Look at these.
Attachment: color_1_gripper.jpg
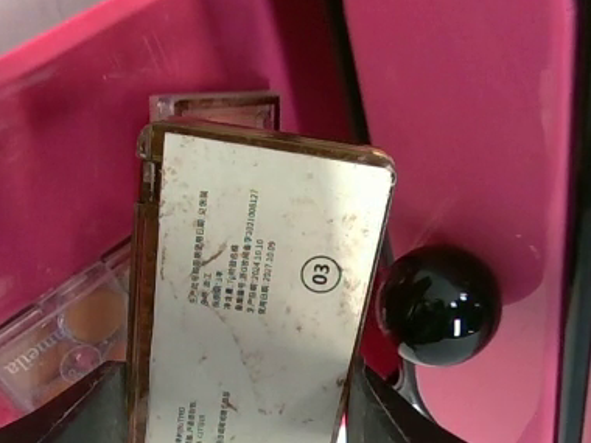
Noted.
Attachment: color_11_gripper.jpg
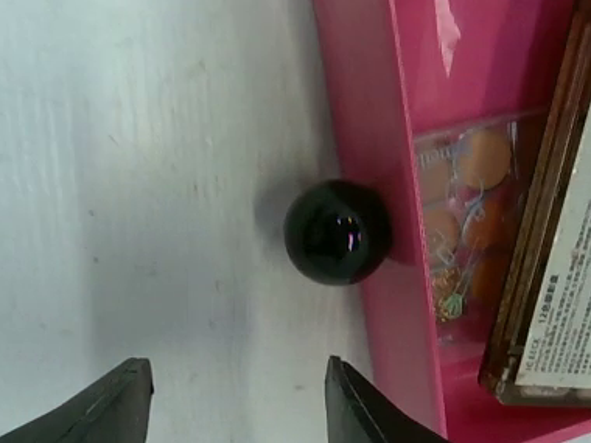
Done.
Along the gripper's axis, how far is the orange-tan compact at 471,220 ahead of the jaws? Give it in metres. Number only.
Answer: 0.066
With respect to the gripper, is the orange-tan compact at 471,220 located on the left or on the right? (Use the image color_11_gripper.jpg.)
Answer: right
